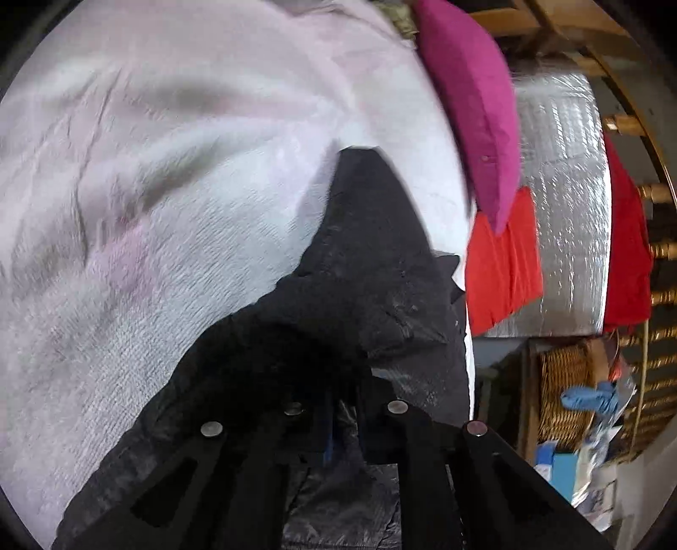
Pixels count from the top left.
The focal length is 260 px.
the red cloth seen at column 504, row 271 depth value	66.1 cm.
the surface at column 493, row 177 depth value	31.5 cm.
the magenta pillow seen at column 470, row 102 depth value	26.2 cm.
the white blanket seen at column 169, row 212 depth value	8.9 cm.
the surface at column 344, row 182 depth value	17.9 cm.
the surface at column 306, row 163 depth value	16.1 cm.
